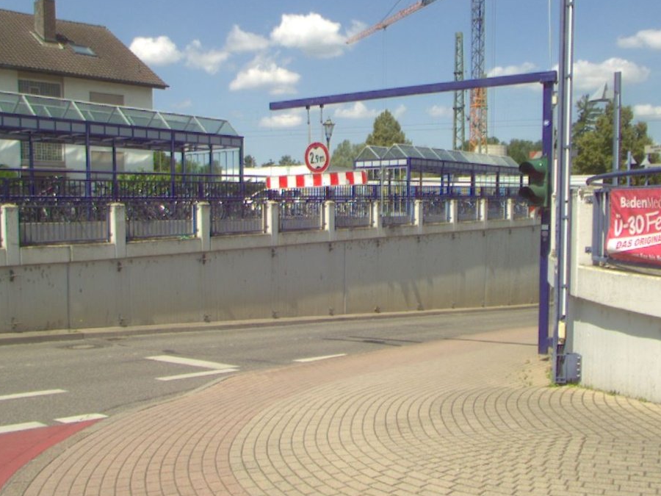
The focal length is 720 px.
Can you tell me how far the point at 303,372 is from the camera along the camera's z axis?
1010cm

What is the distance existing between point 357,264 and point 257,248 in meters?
4.68

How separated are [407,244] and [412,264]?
81 centimetres

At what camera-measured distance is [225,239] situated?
18.6 m

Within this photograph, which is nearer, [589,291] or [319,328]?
[589,291]

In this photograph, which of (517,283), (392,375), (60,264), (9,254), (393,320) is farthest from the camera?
(517,283)

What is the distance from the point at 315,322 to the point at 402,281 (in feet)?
18.0

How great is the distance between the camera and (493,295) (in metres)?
31.1

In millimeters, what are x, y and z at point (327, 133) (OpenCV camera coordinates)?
(-150, -4640, 30481)

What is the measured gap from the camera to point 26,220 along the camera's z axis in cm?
1440

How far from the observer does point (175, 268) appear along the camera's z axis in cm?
1746

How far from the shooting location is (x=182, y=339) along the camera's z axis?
51.2 ft

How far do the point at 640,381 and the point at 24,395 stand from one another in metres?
6.77

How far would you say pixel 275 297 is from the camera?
20337mm

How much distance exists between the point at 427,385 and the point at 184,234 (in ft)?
33.3

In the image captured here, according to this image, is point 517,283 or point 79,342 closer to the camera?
point 79,342

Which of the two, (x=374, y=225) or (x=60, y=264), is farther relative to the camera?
(x=374, y=225)

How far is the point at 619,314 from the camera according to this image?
24.1 ft

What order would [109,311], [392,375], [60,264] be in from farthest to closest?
1. [109,311]
2. [60,264]
3. [392,375]

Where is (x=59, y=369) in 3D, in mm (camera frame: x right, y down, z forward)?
(-4096, 1775, 10686)

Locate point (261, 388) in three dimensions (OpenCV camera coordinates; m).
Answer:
(-0.87, 1.68, 8.90)

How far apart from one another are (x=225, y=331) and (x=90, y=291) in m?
3.64

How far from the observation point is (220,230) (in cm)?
1885
